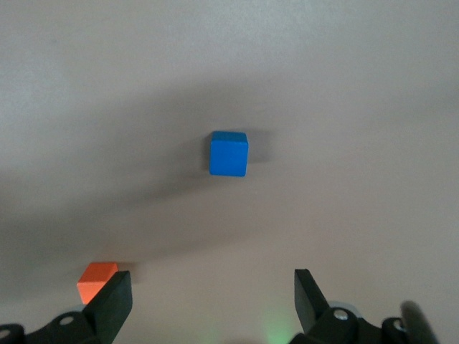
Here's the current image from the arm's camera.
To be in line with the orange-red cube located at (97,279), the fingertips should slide 210 millimetres to the left.
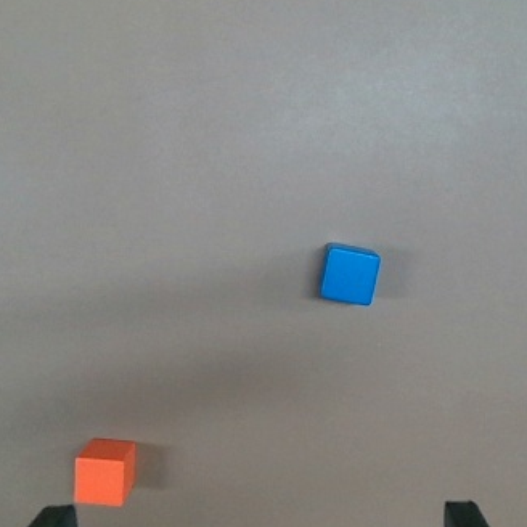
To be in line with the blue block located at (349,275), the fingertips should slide 59 millimetres to the right.
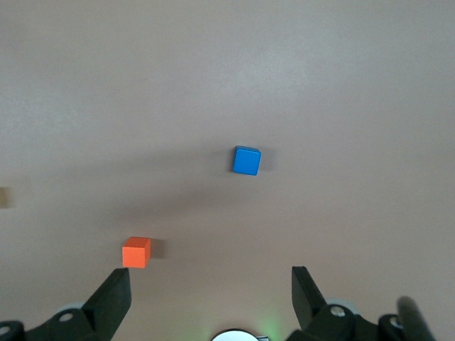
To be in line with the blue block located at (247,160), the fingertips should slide 51 millimetres to the right.
